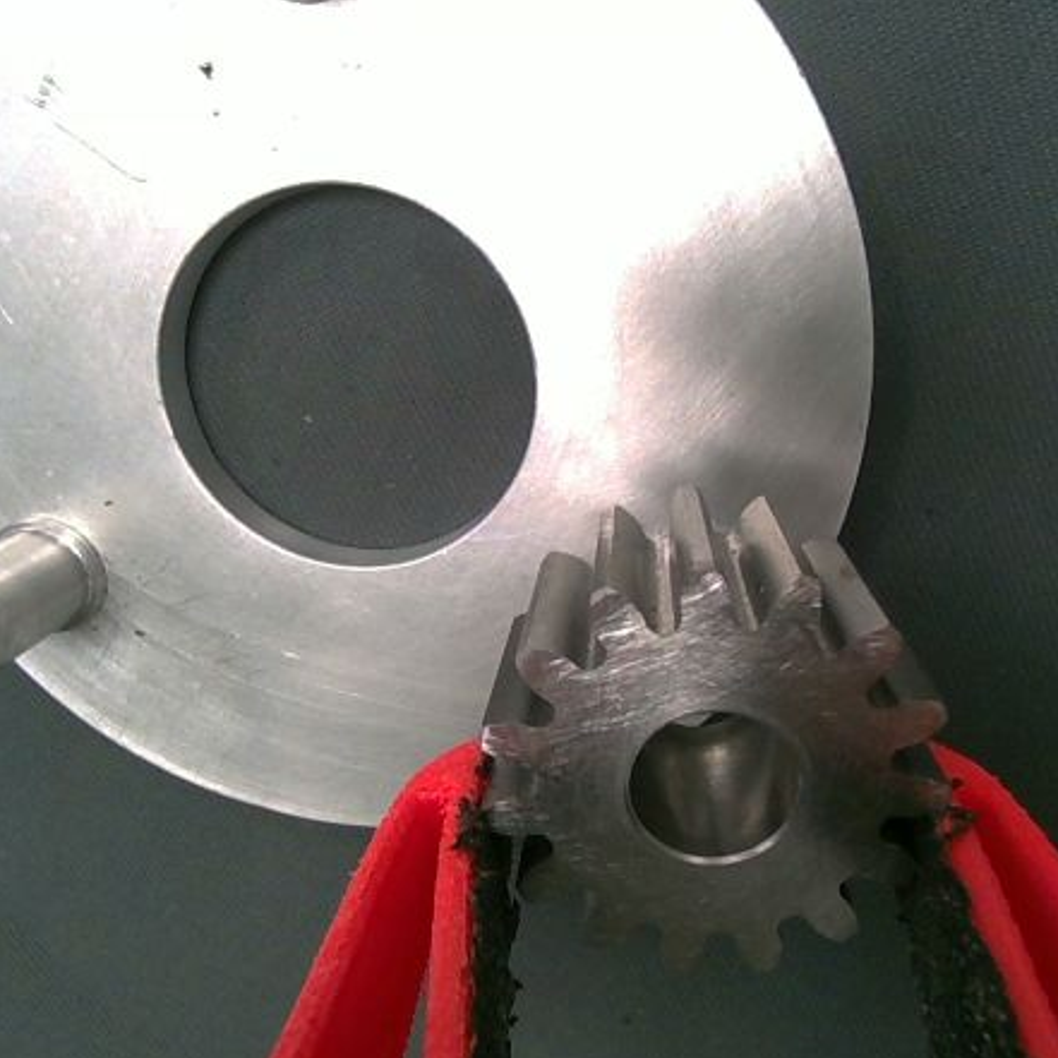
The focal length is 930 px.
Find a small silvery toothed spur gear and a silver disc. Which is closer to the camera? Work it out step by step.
Small silvery toothed spur gear: at (672, 749), depth ≈ 8.6 cm
Silver disc: at (610, 121), depth ≈ 11.1 cm
Depths: 8.6 < 11.1
Closer: small silvery toothed spur gear
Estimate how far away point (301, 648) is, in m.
0.133
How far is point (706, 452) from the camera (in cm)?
12.2
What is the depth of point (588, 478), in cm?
12.4
